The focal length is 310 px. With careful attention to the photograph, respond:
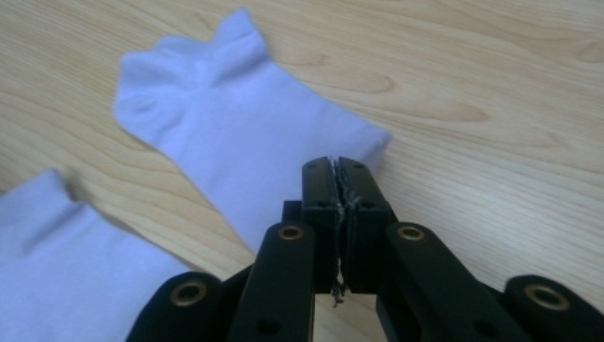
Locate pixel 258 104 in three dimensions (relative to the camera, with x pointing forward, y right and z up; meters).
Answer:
(0.176, -0.024, 0.037)

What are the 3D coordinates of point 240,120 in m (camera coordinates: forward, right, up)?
(0.174, -0.034, 0.028)

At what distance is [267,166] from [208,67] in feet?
0.227

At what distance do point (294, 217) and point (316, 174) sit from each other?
0.055 feet

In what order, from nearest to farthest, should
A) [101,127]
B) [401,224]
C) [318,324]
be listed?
[401,224] → [318,324] → [101,127]

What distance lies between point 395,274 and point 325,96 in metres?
0.127

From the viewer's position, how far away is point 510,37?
17.5 cm

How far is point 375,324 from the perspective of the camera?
13.3cm

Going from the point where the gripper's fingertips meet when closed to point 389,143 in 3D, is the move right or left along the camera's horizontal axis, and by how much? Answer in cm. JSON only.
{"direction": "right", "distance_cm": 3.7}

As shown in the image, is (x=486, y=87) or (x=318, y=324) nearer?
(x=318, y=324)

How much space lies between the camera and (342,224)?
8.2cm

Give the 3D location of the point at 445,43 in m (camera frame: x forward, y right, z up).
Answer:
(0.179, 0.083, 0.074)

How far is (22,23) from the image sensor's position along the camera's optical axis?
8.78 inches

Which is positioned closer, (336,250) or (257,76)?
(336,250)

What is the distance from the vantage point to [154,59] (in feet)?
0.596

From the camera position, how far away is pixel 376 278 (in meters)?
0.078

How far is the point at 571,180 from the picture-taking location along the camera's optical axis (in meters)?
0.146

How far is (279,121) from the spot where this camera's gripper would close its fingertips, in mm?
71

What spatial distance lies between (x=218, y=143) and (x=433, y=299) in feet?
0.466

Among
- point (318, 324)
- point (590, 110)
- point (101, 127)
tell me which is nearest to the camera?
point (318, 324)

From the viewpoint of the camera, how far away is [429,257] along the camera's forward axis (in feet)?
0.205

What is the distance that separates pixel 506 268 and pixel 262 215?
114mm

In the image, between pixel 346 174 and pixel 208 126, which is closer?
pixel 346 174

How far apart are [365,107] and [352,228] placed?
108 mm

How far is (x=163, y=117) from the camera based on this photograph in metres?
0.177

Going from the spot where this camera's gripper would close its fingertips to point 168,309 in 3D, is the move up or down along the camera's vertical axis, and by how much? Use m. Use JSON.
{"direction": "down", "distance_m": 0.017}

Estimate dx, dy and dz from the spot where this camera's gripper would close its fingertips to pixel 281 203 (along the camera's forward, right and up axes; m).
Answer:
(0.044, -0.019, -0.010)
